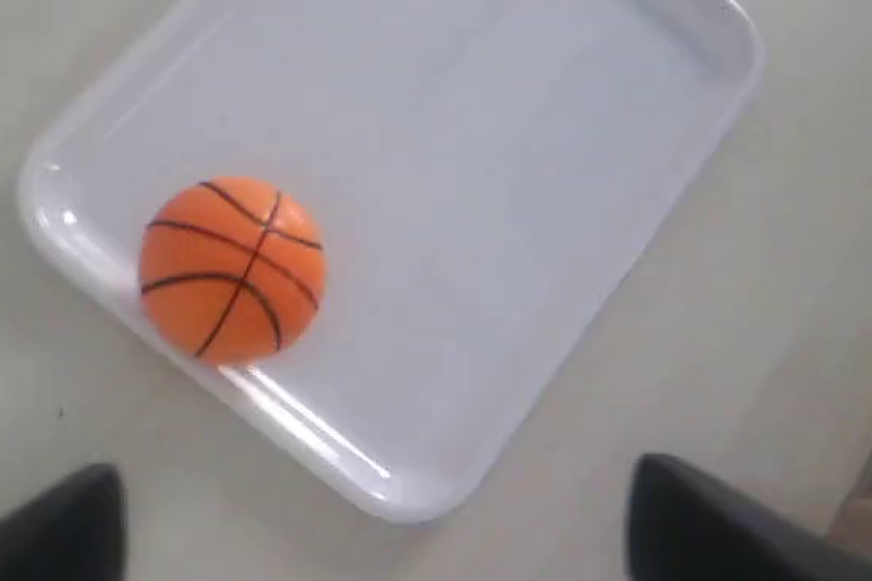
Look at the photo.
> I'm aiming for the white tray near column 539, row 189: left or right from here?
The answer is right.
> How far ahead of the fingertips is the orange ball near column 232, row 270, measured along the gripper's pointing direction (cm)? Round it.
13 centimeters from the fingertips.
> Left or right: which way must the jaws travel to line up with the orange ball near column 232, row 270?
Left, judging by the image.
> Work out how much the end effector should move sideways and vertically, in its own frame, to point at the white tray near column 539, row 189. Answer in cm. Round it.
Move 6 centimeters right and 2 centimeters up.
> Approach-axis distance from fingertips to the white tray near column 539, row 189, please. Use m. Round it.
About 0.21 meters.
